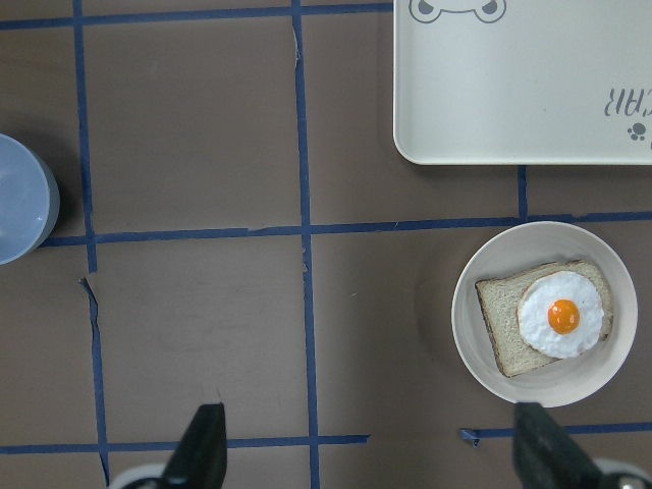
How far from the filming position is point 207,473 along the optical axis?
0.125 m

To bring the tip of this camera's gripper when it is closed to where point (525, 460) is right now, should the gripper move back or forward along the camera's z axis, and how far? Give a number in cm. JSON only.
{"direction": "back", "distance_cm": 2.3}

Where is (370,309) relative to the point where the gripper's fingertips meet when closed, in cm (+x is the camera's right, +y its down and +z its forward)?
(3.4, 1.2, 36.5)

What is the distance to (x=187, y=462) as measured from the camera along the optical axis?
113 millimetres

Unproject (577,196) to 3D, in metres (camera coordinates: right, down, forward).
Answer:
(0.273, -0.055, 0.519)

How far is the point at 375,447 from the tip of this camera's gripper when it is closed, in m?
0.409

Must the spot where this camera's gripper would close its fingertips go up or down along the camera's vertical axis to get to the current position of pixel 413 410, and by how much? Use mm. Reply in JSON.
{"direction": "down", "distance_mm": 126}

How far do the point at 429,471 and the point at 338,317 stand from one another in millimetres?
202

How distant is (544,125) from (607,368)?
0.269 m

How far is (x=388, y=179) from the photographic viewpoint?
519 mm

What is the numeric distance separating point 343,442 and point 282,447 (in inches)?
2.72

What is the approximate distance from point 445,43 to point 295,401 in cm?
42.6

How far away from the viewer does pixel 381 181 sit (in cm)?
51.9

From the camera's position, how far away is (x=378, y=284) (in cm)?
52.4

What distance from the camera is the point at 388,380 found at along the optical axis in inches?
20.78

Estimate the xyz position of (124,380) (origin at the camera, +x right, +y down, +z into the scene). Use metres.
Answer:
(-0.229, 0.150, 0.529)

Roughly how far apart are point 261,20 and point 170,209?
228 mm

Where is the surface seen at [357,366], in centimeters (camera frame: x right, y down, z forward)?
(3.2, 13.4, 52.7)

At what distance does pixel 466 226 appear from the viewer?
0.521 meters

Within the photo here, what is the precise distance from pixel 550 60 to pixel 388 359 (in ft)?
1.215

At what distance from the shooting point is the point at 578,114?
51.2cm

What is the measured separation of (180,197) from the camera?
0.521m
